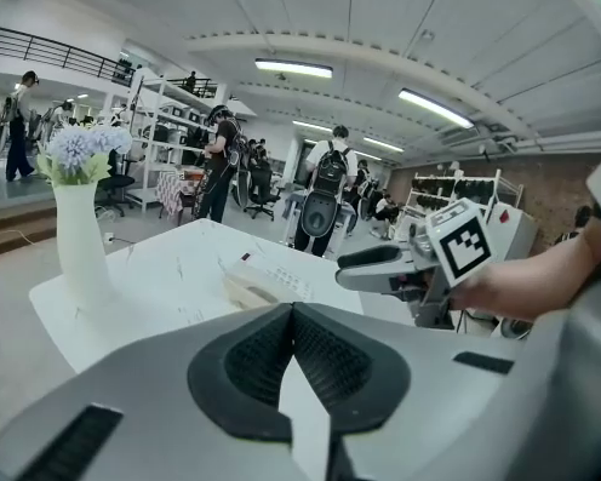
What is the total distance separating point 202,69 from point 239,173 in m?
2.75

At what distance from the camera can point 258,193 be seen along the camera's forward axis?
3109mm

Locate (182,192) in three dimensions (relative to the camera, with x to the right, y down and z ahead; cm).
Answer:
(-130.5, -51.1, 174.2)

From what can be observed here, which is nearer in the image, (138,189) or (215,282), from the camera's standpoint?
(215,282)

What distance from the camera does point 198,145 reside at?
2.65 metres

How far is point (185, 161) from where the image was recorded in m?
4.56

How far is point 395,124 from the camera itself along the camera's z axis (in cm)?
353.6

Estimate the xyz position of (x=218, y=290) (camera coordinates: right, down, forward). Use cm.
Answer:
(-20.3, 12.8, 43.2)

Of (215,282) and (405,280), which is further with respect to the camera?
(215,282)

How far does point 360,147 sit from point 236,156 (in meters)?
3.96

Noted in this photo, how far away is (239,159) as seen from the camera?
1811 mm

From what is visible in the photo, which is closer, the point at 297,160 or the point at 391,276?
the point at 391,276

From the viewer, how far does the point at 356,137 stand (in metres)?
4.41

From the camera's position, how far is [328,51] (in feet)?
5.17

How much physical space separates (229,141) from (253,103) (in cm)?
361.1

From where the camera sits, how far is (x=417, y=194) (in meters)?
4.13

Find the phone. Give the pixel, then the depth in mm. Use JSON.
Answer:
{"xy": [269, 275], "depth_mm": 433}

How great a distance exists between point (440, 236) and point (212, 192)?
84.11 inches
